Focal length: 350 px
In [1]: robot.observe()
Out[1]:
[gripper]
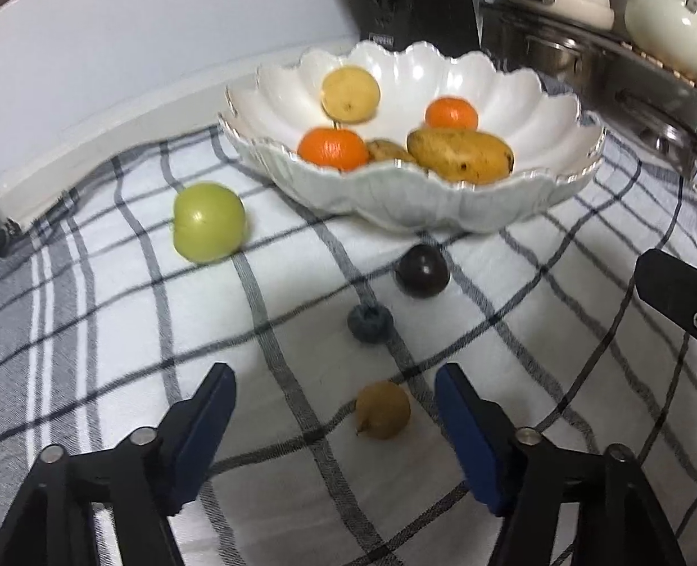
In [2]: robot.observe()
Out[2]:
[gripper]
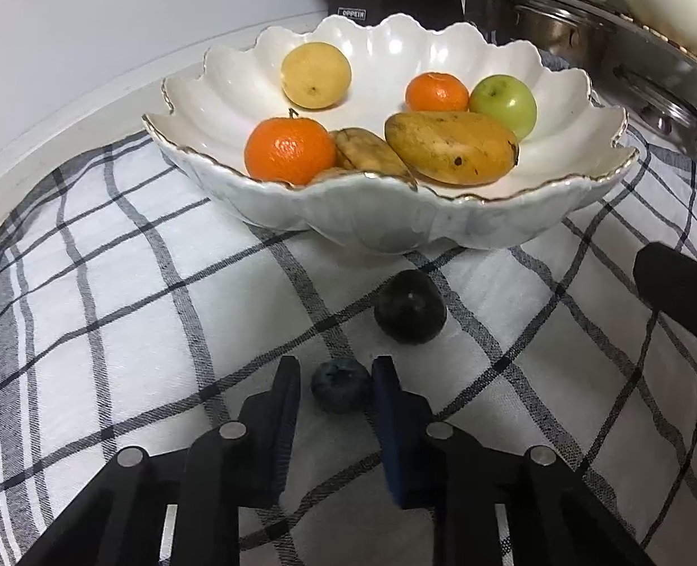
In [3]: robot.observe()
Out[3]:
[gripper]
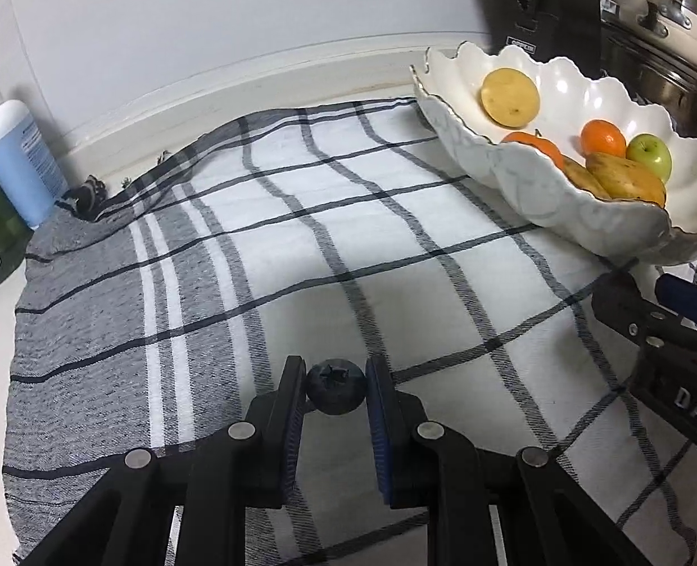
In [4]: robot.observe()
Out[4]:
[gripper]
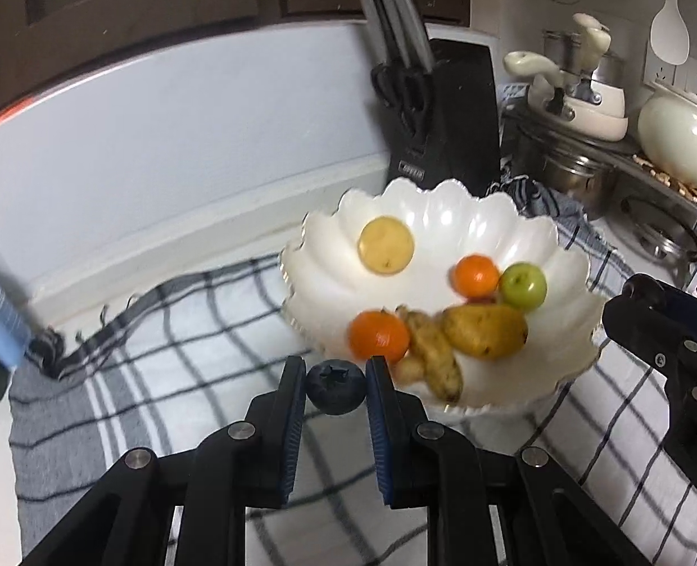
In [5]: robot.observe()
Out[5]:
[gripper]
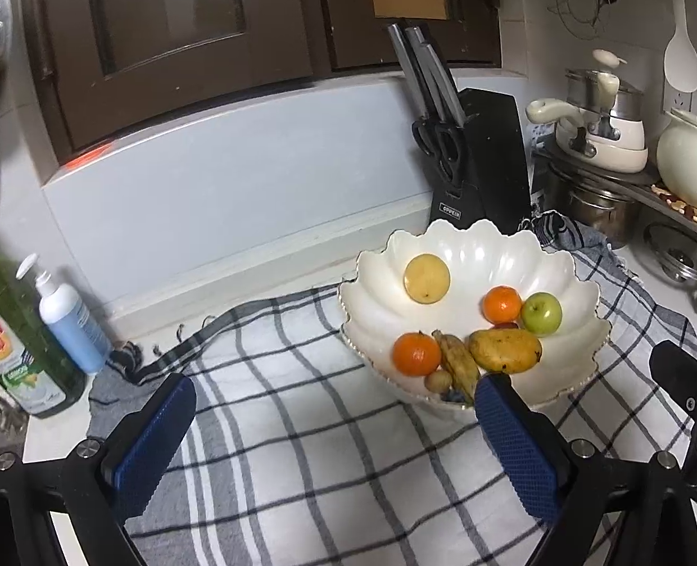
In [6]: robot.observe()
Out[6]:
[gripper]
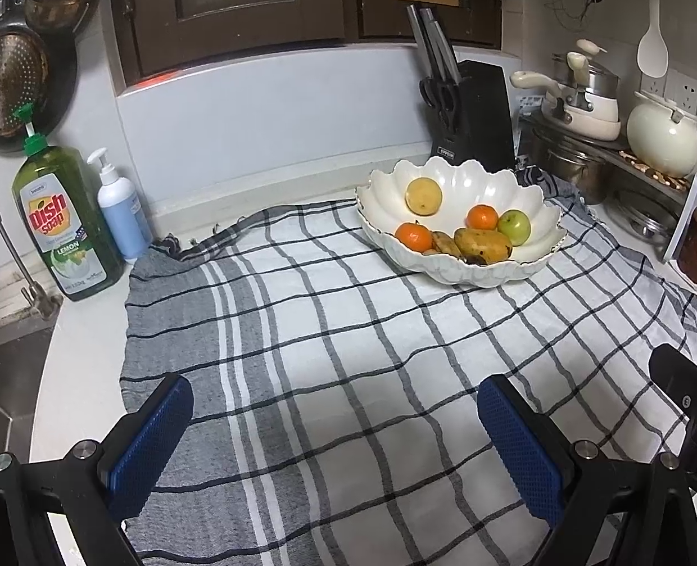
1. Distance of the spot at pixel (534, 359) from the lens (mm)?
Estimated at 316 mm.
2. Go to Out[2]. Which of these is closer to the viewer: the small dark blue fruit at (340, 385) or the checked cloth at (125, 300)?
That's the small dark blue fruit.
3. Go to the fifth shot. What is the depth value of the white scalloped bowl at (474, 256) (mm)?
I'd say 432 mm.
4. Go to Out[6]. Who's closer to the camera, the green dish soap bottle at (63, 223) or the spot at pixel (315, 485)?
The spot at pixel (315, 485).
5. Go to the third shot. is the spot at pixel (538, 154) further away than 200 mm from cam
No.
